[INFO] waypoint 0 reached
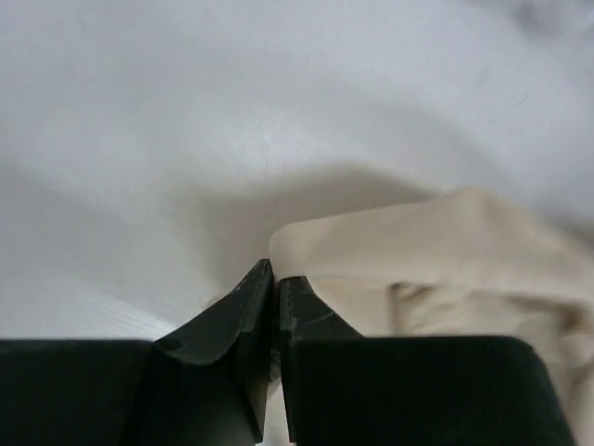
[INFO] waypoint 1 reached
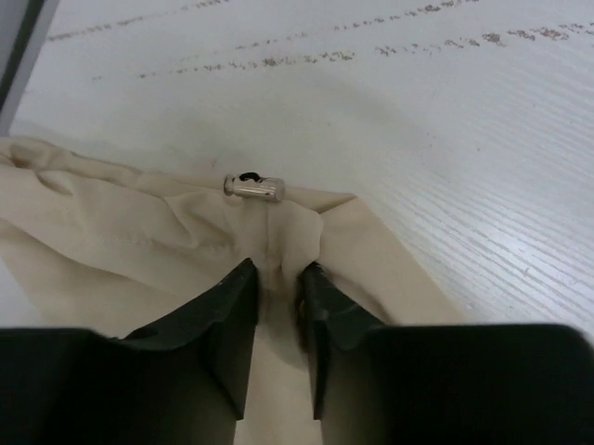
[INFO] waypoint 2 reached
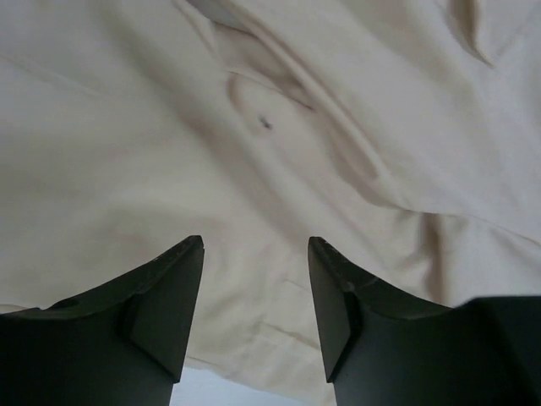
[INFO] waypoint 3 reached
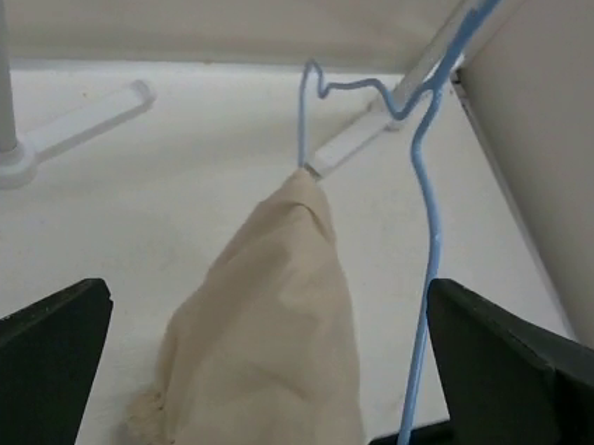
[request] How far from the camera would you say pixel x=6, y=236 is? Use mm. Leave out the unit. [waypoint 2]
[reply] 198
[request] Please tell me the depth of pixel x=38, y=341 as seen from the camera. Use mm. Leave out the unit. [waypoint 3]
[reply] 106
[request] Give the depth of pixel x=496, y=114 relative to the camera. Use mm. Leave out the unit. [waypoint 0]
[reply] 337
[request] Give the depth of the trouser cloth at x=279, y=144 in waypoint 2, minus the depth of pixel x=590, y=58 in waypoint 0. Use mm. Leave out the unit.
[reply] -130
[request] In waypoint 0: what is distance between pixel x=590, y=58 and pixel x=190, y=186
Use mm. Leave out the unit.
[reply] 372
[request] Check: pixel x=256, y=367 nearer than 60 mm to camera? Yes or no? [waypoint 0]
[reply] No
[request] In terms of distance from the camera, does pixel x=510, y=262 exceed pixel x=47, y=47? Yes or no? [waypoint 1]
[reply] No
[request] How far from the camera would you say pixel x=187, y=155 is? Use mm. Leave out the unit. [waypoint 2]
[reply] 219
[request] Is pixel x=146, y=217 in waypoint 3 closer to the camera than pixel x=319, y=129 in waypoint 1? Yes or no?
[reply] No
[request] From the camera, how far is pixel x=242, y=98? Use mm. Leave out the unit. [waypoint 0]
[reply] 257
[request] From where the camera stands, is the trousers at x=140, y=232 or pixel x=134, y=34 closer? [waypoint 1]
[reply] trousers at x=140, y=232
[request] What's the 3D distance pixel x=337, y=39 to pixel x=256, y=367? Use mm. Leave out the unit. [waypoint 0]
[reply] 242
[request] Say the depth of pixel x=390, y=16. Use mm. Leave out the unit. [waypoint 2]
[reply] 240
